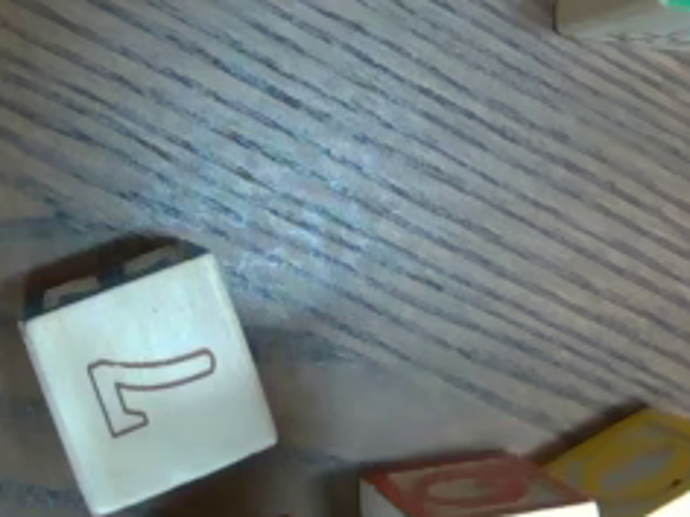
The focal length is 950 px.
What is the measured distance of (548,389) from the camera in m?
0.188

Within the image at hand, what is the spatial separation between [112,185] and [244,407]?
0.048 metres

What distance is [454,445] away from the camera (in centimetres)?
18.3

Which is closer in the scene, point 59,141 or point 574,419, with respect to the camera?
point 59,141

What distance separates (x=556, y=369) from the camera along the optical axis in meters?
0.189

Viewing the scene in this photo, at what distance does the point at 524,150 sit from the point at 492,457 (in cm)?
5.7

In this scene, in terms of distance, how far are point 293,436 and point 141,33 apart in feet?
0.251

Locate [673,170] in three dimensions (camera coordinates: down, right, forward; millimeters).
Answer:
(-17, 62, 193)

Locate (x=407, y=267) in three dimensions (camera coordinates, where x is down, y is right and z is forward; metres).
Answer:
(0.001, 0.011, 0.178)

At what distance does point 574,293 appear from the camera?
189 millimetres

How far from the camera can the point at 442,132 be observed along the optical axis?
179 mm

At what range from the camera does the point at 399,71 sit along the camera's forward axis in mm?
175

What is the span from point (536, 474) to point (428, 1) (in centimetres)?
8.6

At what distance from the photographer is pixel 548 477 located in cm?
17.1

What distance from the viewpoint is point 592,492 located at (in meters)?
0.174

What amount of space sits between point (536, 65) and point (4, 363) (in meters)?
0.111

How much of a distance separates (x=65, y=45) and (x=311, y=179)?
4.9 centimetres

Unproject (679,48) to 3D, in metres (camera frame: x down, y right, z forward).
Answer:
(-0.040, 0.061, 0.187)

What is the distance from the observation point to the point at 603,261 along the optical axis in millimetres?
190

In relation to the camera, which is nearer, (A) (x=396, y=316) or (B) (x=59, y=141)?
(B) (x=59, y=141)
